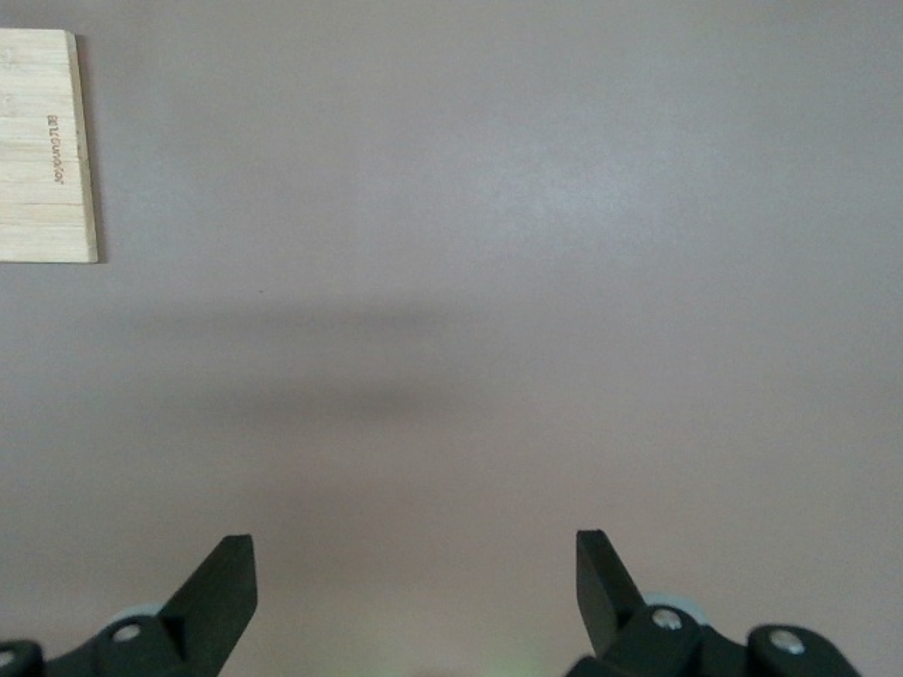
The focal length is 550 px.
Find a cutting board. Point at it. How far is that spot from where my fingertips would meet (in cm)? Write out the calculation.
Where the fingertips would meet: at (418, 539), depth ≈ 16.4 cm
Cutting board: at (43, 148), depth ≈ 57.5 cm
Forward = object depth - fingertip depth = 57.5 - 16.4 = 41.1 cm
Right of the fingertips ≈ -42.7 cm
Down from the fingertips ≈ -26.4 cm
Distance = √(forward² + right² + down²) = √(41.1² + (-42.7)² + (-26.4)²) = 64.9 cm
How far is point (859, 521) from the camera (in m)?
0.648
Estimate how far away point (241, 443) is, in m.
0.652
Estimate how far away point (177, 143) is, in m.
0.590
